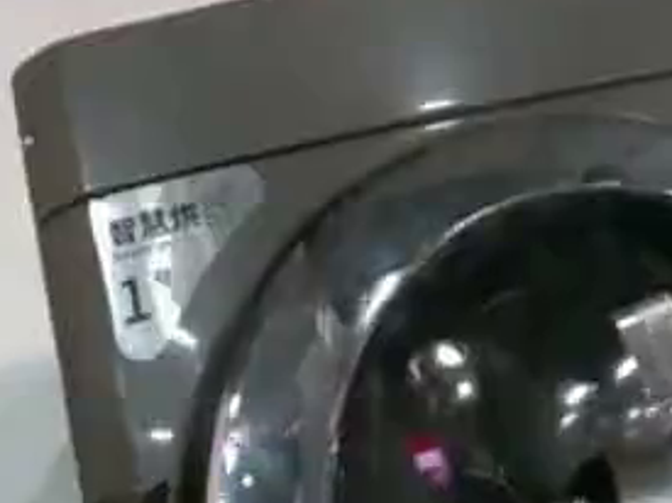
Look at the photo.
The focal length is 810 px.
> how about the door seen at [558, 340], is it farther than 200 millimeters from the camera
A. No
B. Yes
B
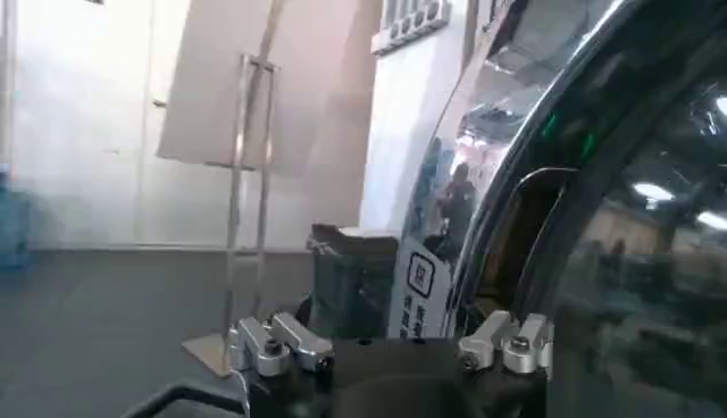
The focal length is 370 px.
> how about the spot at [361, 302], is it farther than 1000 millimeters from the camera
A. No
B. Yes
B
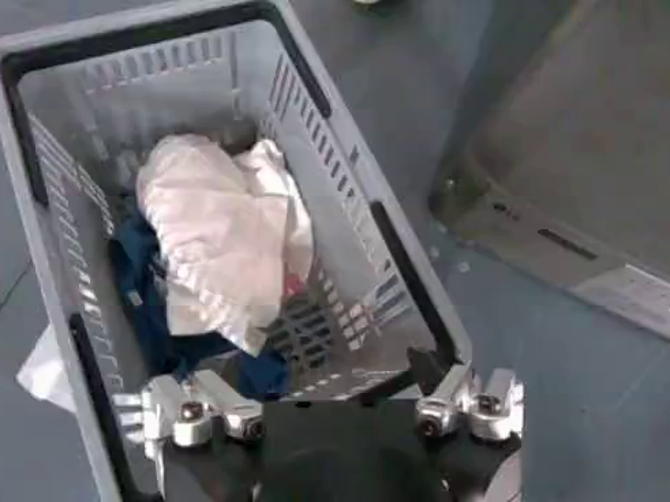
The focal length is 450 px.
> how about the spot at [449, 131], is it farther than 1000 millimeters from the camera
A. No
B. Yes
A
